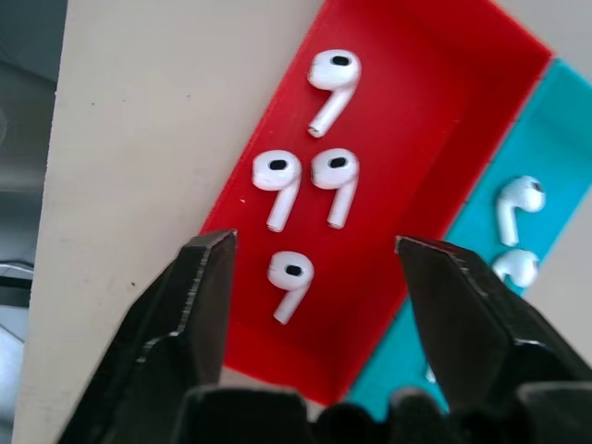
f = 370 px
1. Straight-line distance, the surface at (239, 13) to the surface at (323, 126)? Report lengths in meters. Tell me briefly.
Best guess: 0.049 m.
2. Is the surface at (239, 13) more than 0.3 m from where the picture was taken?
No.
3. Which has more distance from the camera: the surface at (200, 256) or the surface at (263, 334)? Tell me briefly.
It's the surface at (263, 334).
4. Are the camera and the surface at (255, 300) separated by more than 0.3 m?
No.
5. How far from the camera would you say the surface at (391, 220) is? Report lengths in meters. Tell me briefly.
Roughly 0.155 m from the viewpoint.
6. Measure the surface at (255, 300) to the surface at (263, 334), straight line. Report lengths in meters. Tell me briefly.
Just about 0.016 m.
7. Give an estimate of the distance between the surface at (200, 256) and the surface at (217, 215). Report lengths in meters. Tell me briefly.
Somewhere around 0.067 m.
